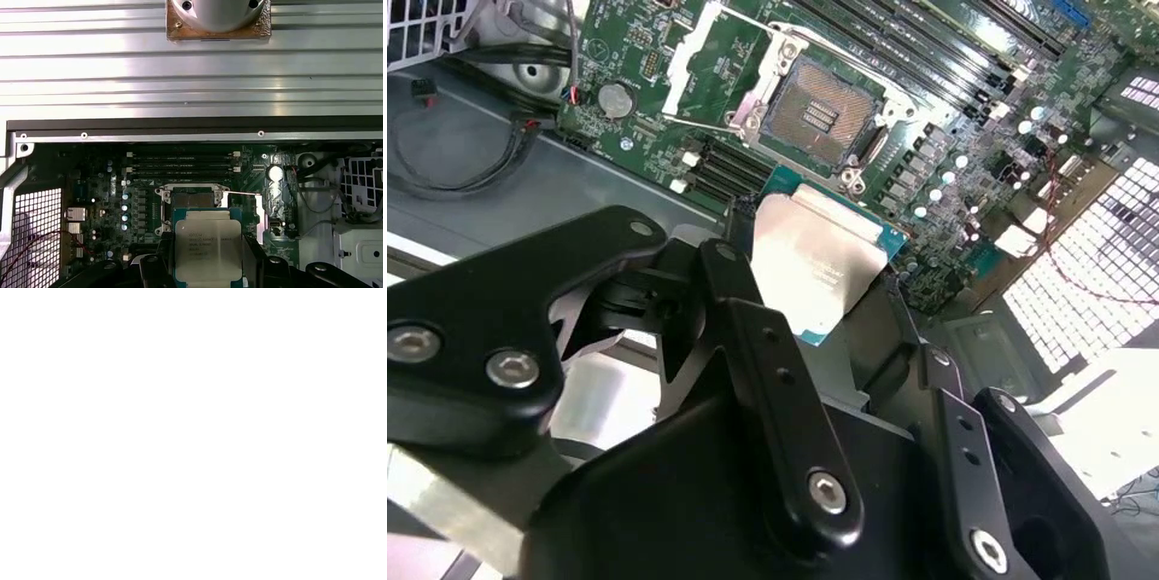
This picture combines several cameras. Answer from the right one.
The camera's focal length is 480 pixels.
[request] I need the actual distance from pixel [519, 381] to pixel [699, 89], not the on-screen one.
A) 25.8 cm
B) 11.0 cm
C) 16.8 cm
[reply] A)
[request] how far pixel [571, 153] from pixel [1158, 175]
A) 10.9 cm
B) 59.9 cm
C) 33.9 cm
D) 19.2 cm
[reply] C)
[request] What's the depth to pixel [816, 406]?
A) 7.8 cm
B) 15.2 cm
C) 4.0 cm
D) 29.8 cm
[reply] A)
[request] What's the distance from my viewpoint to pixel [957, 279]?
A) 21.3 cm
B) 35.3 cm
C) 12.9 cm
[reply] B)
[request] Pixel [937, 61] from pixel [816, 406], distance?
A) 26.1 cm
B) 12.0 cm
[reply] A)
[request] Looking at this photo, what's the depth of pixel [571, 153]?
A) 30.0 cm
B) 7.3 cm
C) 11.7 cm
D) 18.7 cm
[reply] A)
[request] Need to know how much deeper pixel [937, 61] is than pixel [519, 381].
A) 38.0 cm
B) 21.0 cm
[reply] B)
